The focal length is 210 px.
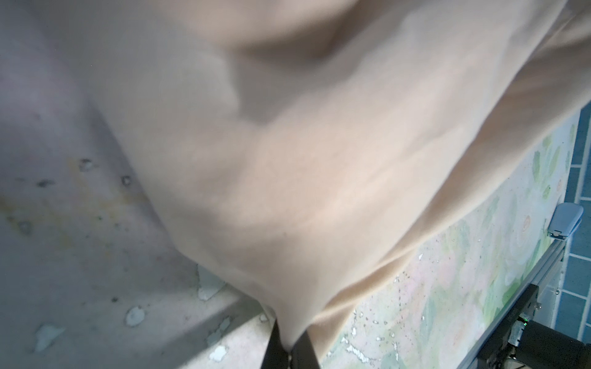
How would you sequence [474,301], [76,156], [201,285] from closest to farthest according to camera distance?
[76,156] < [201,285] < [474,301]

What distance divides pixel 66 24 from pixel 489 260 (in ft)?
1.305

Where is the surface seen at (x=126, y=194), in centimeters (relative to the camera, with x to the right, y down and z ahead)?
(-5.5, -0.1, 7.0)

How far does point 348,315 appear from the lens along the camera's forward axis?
0.425 ft

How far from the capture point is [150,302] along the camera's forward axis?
0.259 feet

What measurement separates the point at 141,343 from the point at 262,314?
50mm

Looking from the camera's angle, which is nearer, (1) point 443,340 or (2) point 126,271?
(2) point 126,271

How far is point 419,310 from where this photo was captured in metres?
0.190

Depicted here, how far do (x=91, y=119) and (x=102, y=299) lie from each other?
0.183 ft

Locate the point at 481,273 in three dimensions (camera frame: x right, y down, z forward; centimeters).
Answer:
(24.2, 8.7, 25.8)

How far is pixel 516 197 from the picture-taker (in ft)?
0.908

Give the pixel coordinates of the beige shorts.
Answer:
[288, 191]

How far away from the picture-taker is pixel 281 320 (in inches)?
3.35

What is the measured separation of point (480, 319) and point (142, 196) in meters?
0.410

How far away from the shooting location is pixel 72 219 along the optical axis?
2.53 inches

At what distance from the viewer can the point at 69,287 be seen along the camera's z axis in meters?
0.067

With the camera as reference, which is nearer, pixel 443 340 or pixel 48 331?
pixel 48 331

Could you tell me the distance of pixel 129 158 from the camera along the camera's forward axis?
67 mm
